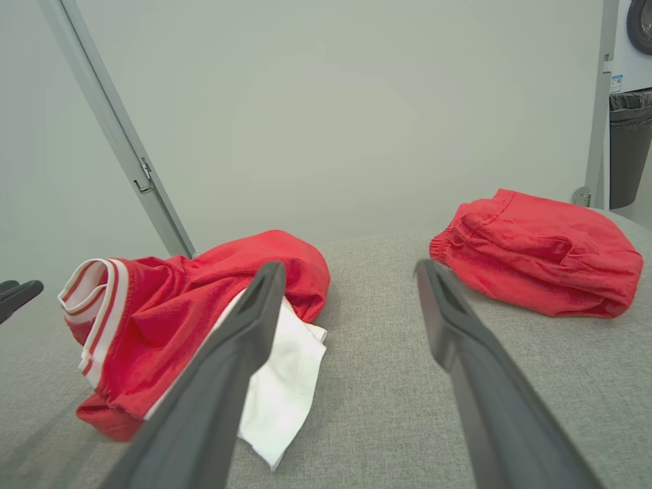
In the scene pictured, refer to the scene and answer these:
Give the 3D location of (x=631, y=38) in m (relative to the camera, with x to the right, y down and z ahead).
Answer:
(1.720, -1.164, 1.737)

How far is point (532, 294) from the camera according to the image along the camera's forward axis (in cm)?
26.0

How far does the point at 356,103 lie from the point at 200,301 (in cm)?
52.6

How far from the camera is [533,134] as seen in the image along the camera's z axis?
63.8 cm

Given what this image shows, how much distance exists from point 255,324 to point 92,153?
2.809 feet

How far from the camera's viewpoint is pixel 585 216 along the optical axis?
11.29 inches

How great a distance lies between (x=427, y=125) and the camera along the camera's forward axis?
2.144ft

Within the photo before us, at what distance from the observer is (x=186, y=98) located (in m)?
0.677

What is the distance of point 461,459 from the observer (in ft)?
0.611

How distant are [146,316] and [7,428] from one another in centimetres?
18.3

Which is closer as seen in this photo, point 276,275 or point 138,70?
point 276,275

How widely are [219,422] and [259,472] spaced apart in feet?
0.605

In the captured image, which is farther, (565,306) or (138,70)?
(138,70)

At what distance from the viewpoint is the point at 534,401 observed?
0.062 meters

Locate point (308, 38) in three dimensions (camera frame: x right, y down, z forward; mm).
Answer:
(-31, -372, 603)

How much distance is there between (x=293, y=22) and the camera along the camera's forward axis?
593 mm

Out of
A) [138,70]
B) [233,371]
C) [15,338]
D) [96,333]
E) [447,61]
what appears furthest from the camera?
[138,70]

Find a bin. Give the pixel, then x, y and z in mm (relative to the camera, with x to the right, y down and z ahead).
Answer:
[631, 146], at (856, -276, 883)
